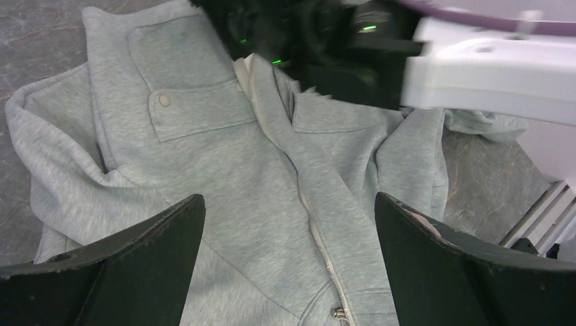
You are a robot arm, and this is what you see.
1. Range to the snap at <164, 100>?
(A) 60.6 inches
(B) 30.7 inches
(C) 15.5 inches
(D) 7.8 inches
C
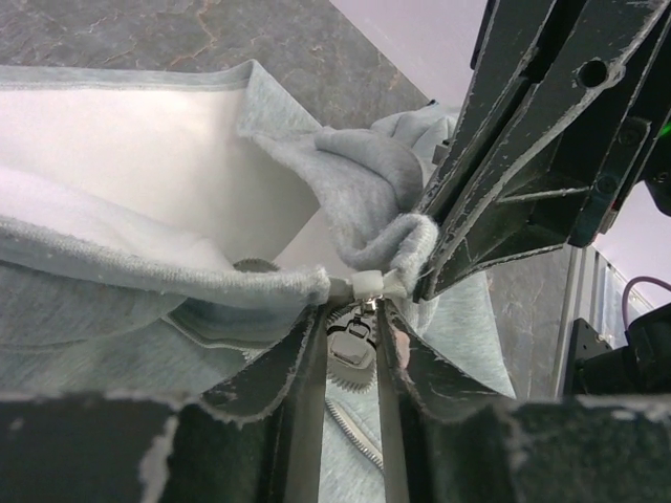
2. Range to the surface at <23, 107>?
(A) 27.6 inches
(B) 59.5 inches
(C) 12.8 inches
C
